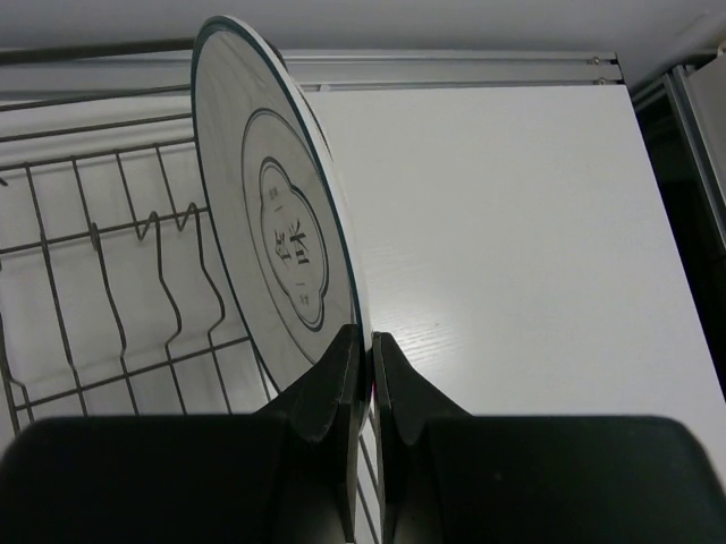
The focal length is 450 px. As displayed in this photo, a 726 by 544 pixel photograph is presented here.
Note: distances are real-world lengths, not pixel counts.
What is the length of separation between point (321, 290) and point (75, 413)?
0.838 ft

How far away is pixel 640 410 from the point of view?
1.543 feet

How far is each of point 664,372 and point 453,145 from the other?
1.126ft

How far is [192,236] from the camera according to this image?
370mm

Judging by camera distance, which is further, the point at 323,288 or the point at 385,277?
the point at 385,277

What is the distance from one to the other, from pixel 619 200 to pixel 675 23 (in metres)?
0.25

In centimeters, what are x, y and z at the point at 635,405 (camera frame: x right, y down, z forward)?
(28.2, 13.6, 47.0)

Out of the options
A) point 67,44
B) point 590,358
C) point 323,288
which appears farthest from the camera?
point 590,358

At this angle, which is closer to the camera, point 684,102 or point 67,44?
point 67,44

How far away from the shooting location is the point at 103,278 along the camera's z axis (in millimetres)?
314

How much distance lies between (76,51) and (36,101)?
0.05 meters

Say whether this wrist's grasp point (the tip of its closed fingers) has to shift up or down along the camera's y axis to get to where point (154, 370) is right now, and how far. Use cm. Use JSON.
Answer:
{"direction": "down", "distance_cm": 5.0}

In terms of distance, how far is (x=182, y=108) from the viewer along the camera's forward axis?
0.39 meters

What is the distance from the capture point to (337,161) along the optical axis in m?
0.43

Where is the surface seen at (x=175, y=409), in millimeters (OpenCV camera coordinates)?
(-150, 101, 339)

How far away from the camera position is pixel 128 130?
0.37 metres

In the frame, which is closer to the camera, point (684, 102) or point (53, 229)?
point (53, 229)

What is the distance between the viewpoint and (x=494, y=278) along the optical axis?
45.2 cm

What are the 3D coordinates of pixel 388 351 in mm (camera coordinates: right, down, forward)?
(5, 20, 120)

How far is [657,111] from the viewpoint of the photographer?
712 millimetres

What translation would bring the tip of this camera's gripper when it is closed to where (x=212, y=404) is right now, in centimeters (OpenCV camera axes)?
(-12.1, 7.8, 19.9)

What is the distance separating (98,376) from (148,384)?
3.5 centimetres

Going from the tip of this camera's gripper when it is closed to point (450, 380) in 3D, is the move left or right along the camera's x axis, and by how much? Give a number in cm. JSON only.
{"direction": "right", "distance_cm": 7.7}

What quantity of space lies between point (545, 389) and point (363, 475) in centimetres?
20.1

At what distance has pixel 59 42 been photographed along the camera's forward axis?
374 mm

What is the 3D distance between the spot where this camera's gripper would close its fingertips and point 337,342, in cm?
2.2

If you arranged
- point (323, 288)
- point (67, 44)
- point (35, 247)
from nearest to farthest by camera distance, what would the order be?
point (323, 288)
point (35, 247)
point (67, 44)
